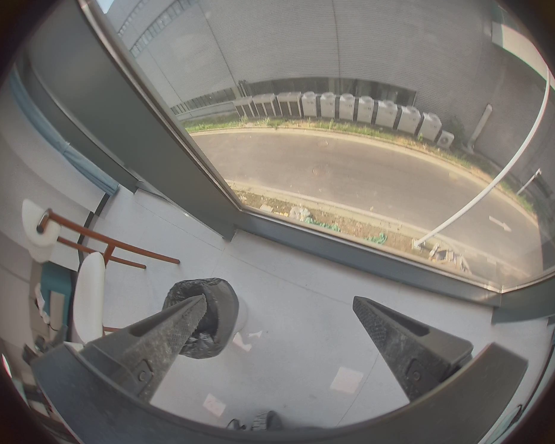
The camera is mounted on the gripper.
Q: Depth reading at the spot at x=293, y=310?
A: 533 mm
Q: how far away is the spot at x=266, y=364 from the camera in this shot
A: 464 mm
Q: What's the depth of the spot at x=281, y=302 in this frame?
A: 555 mm
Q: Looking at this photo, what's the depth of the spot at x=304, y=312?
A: 520 mm
